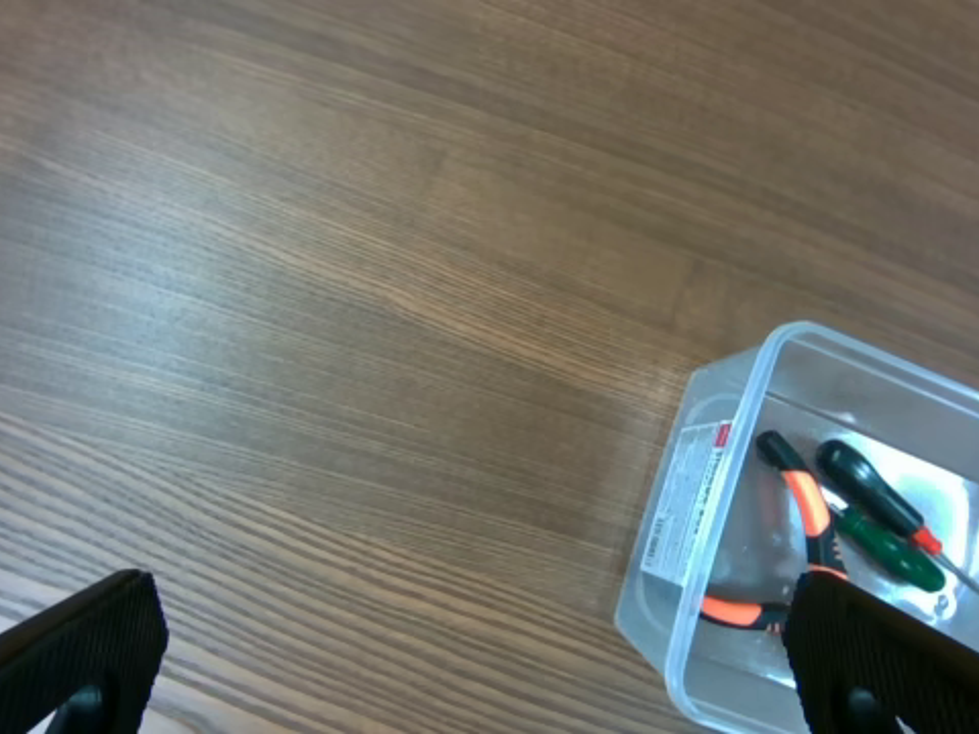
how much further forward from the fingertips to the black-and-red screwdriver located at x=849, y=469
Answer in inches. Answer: 9.8 in
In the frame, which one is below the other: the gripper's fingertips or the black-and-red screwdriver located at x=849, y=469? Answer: the gripper's fingertips
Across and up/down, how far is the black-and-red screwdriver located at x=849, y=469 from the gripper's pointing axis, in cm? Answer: right: 21.5 cm / down: 14.9 cm
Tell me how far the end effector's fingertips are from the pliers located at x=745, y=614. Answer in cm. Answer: 32.1 cm
